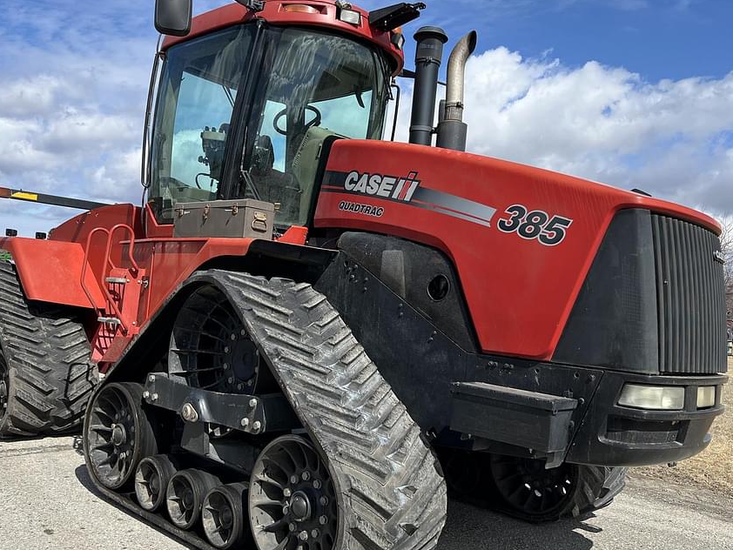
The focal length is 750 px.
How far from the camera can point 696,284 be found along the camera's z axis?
11.7ft

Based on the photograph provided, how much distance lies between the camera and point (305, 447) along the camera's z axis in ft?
11.3

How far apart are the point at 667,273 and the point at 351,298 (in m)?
1.54

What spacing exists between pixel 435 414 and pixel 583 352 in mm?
769

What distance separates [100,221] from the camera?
6.31 meters

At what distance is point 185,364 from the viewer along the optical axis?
4353 millimetres

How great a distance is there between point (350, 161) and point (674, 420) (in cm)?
209

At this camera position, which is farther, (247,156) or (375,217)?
(247,156)

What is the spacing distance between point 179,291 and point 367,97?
6.29 feet

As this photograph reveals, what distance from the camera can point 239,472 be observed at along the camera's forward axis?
13.5 feet

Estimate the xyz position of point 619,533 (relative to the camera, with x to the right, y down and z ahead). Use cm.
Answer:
(162, 166, 480)

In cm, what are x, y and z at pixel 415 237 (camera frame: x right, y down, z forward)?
(24, -19, 375)

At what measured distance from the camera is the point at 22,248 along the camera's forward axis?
600cm

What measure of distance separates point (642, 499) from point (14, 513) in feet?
14.4

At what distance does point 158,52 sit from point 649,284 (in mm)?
3979

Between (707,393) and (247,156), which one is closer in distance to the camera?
(707,393)

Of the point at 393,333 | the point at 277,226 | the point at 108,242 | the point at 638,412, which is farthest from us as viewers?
the point at 108,242

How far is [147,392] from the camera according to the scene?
4338 millimetres

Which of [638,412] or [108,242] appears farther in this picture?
[108,242]

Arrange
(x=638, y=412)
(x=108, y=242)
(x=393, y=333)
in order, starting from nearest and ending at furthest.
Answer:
(x=638, y=412) → (x=393, y=333) → (x=108, y=242)

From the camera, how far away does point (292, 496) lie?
3.48m

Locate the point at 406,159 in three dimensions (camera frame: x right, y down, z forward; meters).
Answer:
(0.20, -0.58, 3.83)

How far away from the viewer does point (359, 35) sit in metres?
4.84
